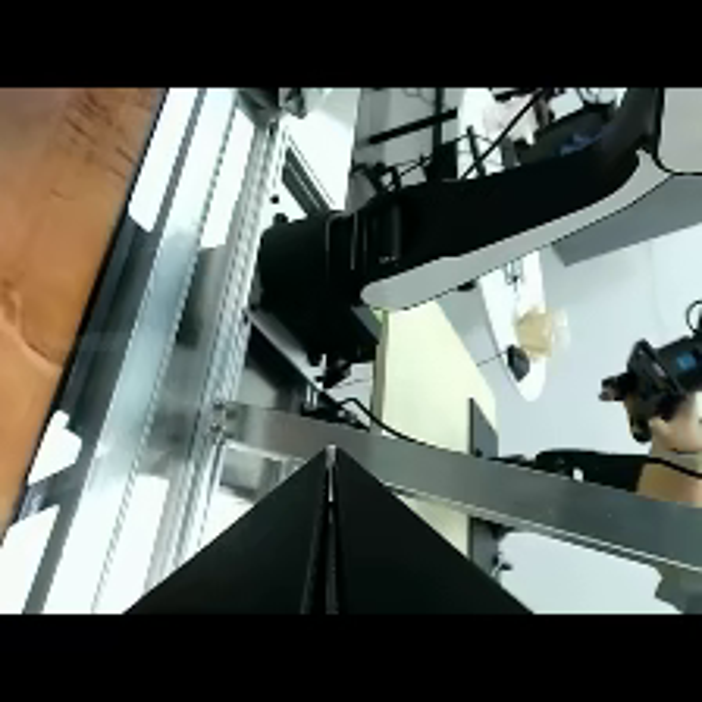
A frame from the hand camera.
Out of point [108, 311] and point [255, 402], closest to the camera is point [108, 311].
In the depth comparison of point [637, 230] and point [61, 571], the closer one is point [61, 571].
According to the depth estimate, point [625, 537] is 407 mm from the camera.
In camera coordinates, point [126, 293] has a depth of 560 mm.
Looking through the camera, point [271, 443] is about 546 mm away.
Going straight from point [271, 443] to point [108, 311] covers 152 mm.
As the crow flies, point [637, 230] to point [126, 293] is 1513 mm.
